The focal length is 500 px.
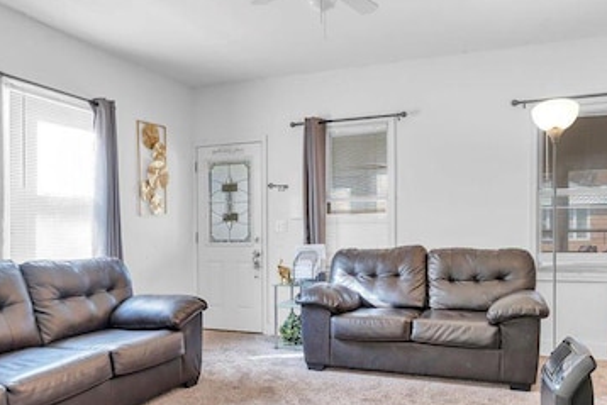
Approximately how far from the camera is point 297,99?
5.27 m

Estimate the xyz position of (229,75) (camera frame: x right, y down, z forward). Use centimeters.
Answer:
(-75, -130, 531)

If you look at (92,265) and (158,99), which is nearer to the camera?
(92,265)

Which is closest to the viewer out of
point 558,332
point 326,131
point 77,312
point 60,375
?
point 60,375

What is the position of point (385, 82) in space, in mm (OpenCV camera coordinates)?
(802, -1155, 4910)

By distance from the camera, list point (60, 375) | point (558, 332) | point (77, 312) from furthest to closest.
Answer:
point (558, 332)
point (77, 312)
point (60, 375)

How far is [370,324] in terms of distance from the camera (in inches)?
141

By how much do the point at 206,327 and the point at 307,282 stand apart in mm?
1583

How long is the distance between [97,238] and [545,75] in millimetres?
4032

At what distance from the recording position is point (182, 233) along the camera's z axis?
5.45m

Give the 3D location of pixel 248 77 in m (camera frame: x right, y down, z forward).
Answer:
(-0.57, -1.30, 5.37)

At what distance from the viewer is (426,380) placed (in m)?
3.46

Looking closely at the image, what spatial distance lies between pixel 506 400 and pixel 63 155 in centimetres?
371

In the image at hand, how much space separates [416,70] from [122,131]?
279 centimetres

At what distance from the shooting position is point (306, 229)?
4.99 m

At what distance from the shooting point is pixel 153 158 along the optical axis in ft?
16.6

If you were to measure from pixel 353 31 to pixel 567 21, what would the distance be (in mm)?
1631

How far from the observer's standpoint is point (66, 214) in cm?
411

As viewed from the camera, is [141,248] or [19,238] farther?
[141,248]

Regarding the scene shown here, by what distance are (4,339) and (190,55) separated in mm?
2861

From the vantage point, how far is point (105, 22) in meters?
3.91

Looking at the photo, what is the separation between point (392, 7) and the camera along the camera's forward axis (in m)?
3.63

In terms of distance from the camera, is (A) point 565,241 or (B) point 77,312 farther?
(A) point 565,241
